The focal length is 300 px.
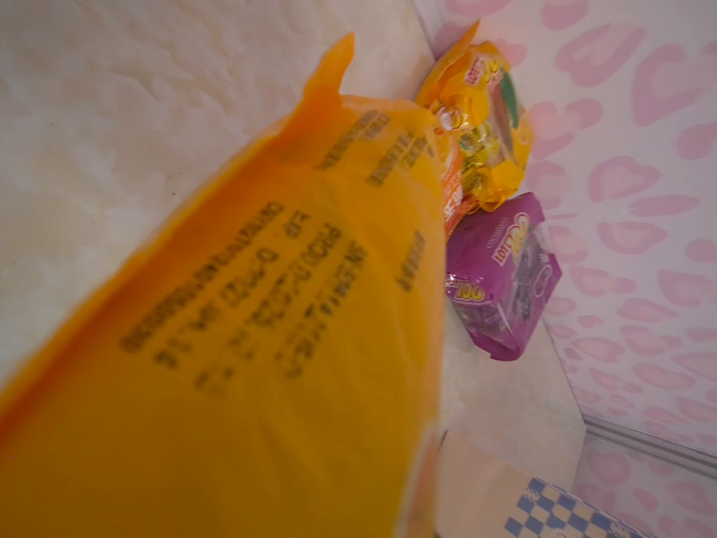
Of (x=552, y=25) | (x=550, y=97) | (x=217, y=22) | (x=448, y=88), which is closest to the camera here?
(x=217, y=22)

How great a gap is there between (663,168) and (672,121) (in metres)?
0.052

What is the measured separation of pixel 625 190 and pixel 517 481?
1.114 feet

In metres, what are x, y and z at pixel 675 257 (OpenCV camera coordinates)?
(0.398, -0.014, 0.439)

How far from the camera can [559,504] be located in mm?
298

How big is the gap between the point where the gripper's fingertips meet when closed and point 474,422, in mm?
413

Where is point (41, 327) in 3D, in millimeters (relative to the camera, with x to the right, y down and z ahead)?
(-170, 29, 140)

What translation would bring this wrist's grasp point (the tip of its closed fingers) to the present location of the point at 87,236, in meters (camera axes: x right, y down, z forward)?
(-0.141, -0.068, 0.059)

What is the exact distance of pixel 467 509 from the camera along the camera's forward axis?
1.041ft

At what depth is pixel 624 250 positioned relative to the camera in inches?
18.24

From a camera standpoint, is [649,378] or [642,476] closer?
[649,378]

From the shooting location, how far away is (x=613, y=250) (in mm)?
471

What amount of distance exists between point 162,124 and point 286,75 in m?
0.105

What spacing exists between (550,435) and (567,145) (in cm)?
51.1

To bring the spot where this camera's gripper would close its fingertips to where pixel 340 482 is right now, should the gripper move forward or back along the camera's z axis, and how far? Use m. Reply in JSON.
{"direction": "back", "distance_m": 0.035}

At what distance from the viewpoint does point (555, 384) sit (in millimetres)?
641

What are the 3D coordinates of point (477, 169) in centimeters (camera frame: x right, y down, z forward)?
(12.3, -9.9, 34.0)

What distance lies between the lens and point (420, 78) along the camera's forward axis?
344mm

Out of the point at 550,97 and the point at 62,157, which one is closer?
the point at 62,157

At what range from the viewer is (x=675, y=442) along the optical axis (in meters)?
0.709

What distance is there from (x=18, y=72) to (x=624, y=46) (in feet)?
1.541

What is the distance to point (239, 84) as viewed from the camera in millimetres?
209

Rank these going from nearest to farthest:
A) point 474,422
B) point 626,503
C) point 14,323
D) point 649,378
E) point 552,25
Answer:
point 14,323 → point 552,25 → point 474,422 → point 649,378 → point 626,503

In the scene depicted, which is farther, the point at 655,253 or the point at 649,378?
the point at 649,378

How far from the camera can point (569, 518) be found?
0.288 m

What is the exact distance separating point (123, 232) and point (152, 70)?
97 mm

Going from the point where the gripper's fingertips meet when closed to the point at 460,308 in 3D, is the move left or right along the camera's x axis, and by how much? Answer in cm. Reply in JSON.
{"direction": "right", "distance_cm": 13.2}
